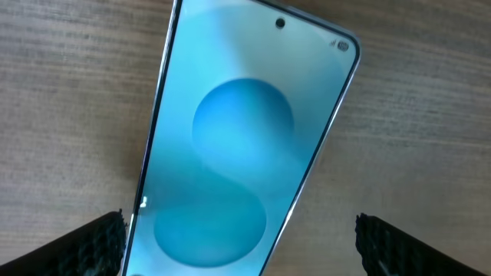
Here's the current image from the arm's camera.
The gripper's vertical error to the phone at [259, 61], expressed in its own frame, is 2.3 in up.
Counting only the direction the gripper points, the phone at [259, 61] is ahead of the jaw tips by 0.9 in.
